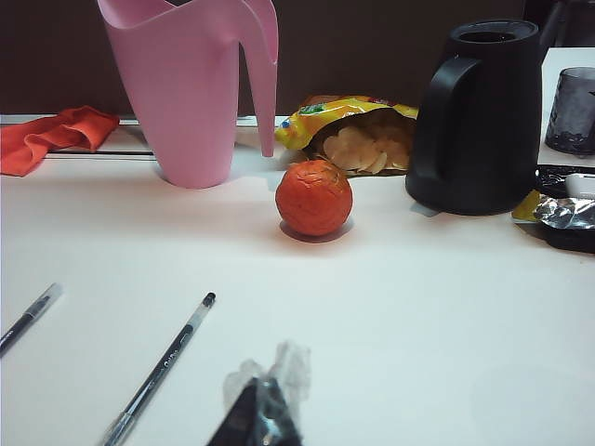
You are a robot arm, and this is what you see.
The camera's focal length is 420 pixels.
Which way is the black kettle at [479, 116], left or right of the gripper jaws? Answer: Easy: right.
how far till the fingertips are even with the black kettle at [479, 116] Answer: About 329 millimetres along the axis.
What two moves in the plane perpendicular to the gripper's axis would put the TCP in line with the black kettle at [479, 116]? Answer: Move the gripper 166 millimetres to the right and 41 millimetres down.
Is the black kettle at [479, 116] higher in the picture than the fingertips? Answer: Yes.
